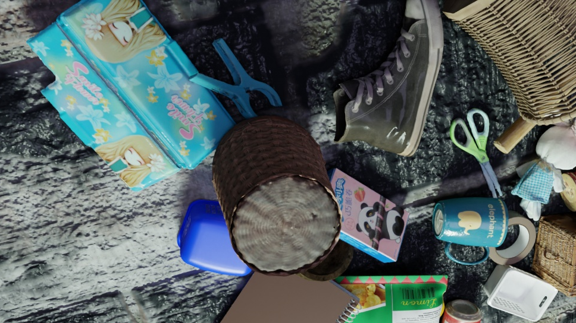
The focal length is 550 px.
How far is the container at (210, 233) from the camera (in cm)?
79.5
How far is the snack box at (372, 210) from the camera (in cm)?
83.5
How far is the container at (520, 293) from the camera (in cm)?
100.6
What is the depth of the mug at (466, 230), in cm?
89.2
